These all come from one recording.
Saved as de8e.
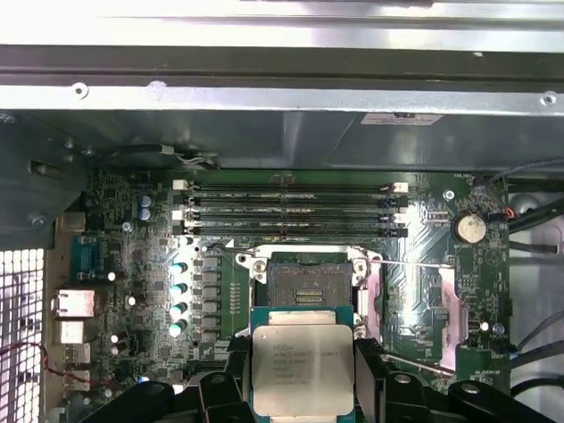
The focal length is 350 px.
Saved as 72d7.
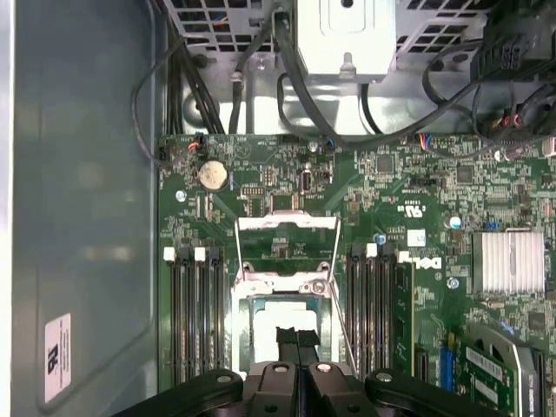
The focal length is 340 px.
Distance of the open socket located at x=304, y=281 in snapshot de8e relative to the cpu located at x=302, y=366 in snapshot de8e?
The segment joining the cpu located at x=302, y=366 in snapshot de8e and the open socket located at x=304, y=281 in snapshot de8e has a length of 10.4 centimeters.
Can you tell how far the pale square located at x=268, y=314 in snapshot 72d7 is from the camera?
Measured from the camera, the pale square located at x=268, y=314 in snapshot 72d7 is 24.0 centimeters away.
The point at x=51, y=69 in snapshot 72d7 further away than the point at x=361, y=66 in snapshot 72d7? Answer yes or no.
No.
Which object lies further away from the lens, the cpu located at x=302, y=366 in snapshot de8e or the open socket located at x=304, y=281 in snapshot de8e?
Given the cpu located at x=302, y=366 in snapshot de8e and the open socket located at x=304, y=281 in snapshot de8e, the farther one from the lens is the open socket.
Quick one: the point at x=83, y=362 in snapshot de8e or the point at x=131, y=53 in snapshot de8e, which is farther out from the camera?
Comparing how far the point at x=131, y=53 in snapshot de8e and the point at x=83, y=362 in snapshot de8e are from the camera, the farther is the point at x=83, y=362 in snapshot de8e.
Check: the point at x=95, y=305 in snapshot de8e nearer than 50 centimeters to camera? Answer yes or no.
Yes.
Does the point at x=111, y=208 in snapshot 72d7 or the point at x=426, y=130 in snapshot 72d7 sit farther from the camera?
Between the point at x=111, y=208 in snapshot 72d7 and the point at x=426, y=130 in snapshot 72d7, the one lying at greater depth is the point at x=426, y=130 in snapshot 72d7.
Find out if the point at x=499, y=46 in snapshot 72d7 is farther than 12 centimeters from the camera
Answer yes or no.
Yes.
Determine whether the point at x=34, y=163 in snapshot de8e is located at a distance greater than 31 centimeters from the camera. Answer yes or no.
No.
